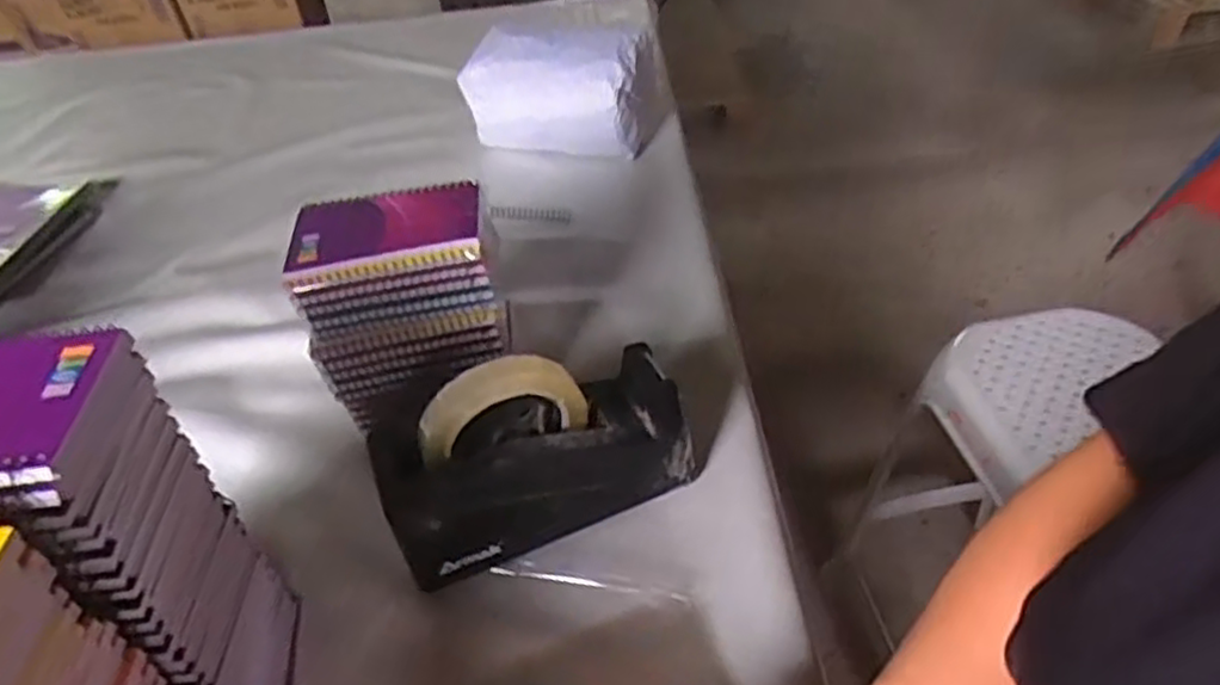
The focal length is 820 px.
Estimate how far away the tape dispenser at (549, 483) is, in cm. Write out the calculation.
Endpoints: (382, 511), (677, 387)
Actual span ≈ 21.1 cm
Span in the image = √((677 - 382)² + (511 - 387)²) = 320 px
Depth = focal length × actual span / span in the image = 820 × 21.1 / 320 = 54.1 cm
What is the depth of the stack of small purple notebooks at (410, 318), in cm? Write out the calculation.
Endpoints: (312, 203), (366, 431)
Actual span ≈ 17.5 cm
Span in the image = √((366 - 312)² + (431 - 203)²) = 234 px
Depth = focal length × actual span / span in the image = 820 × 17.5 / 234 = 61.3 cm
